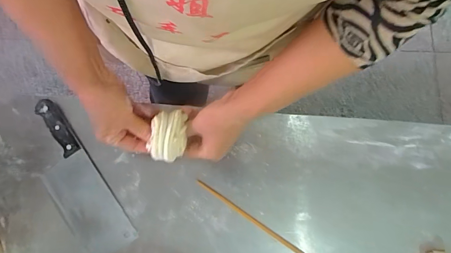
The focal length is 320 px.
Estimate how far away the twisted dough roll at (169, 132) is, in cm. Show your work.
Edges: (166, 108), (166, 162)
Physical span ≈ 7.5 cm
Span in the image = 162 - 108 = 54 px
Distance = focal length × physical span / span in the image = 320 × 7.5 / 54 = 44.4 cm
